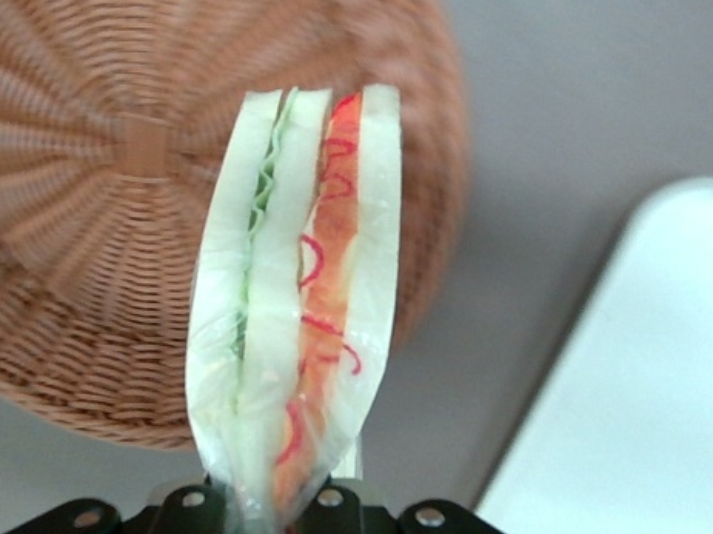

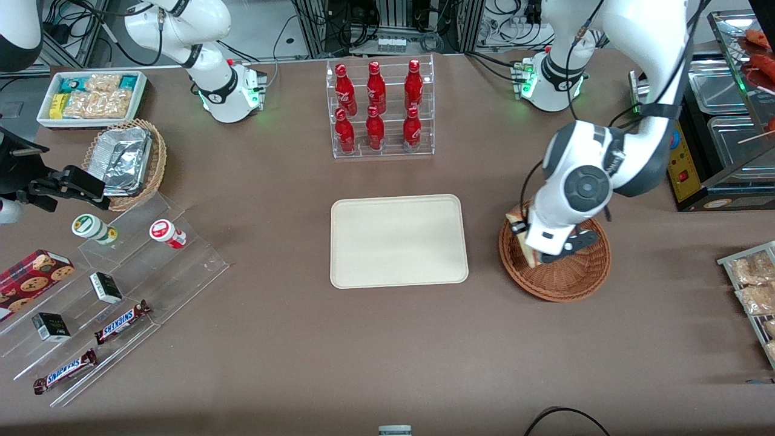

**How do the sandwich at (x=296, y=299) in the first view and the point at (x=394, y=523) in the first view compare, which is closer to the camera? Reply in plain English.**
Looks like the point at (x=394, y=523) in the first view.

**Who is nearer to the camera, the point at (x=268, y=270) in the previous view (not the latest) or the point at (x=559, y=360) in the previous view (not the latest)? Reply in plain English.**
The closer one is the point at (x=268, y=270) in the previous view (not the latest).

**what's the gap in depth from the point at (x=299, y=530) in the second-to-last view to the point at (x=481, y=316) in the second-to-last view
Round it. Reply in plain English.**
by 21 cm

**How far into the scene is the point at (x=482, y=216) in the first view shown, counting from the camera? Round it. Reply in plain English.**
30 cm or so.

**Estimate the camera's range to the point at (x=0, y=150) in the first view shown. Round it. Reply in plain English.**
30 cm, roughly.

